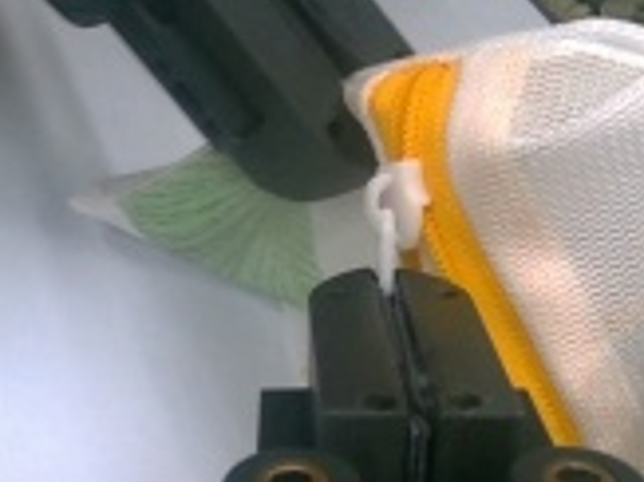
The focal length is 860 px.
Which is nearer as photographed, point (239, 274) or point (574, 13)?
point (239, 274)

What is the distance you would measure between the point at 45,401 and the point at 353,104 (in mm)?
74

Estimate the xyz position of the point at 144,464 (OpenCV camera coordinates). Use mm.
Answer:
(-29, 37, 138)

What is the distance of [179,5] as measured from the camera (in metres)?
0.11

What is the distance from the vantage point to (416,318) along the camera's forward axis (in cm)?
9.0

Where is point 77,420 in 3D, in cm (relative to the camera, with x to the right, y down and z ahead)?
(-4.1, 3.0, 14.2)

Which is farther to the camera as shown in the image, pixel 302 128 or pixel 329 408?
pixel 302 128

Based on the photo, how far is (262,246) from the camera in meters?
0.16

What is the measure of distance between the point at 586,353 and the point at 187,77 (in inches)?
2.52

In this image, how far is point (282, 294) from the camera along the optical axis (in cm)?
15.7

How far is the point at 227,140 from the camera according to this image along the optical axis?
12.3 centimetres

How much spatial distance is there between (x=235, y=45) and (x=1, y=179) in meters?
0.08

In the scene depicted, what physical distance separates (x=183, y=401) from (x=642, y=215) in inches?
3.19

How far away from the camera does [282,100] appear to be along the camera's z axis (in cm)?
11.7

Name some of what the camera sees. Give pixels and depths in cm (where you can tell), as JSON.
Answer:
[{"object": "orange zipper", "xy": [444, 187]}, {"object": "white table", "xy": [9, 424], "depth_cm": 14.1}]

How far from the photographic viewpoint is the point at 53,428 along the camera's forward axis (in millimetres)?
141

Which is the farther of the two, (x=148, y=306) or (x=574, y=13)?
(x=574, y=13)

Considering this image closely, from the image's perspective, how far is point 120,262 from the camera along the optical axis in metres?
0.16
